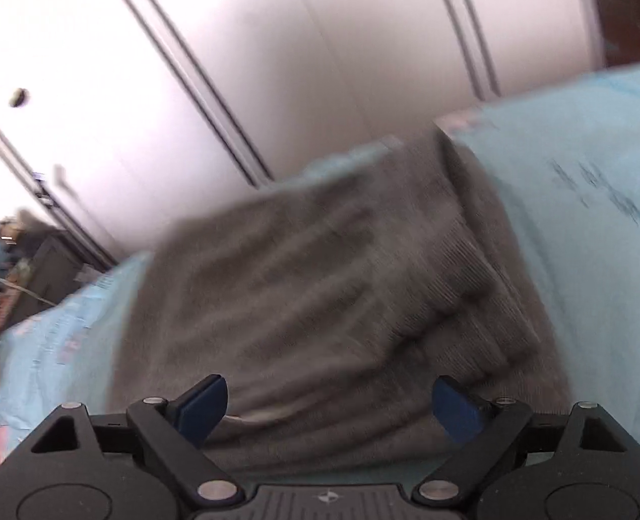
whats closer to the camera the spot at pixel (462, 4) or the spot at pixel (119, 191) spot at pixel (462, 4)
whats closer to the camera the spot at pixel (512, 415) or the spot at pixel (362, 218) spot at pixel (512, 415)
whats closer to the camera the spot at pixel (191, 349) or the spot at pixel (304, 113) spot at pixel (191, 349)
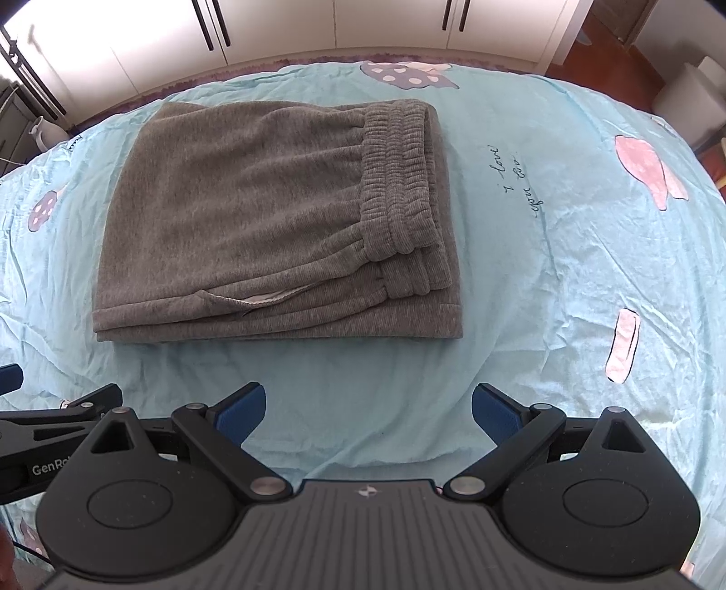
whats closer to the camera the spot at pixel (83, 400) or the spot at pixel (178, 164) spot at pixel (83, 400)
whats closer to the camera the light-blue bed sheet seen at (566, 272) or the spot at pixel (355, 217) spot at pixel (355, 217)
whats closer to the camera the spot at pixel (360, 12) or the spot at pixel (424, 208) spot at pixel (424, 208)
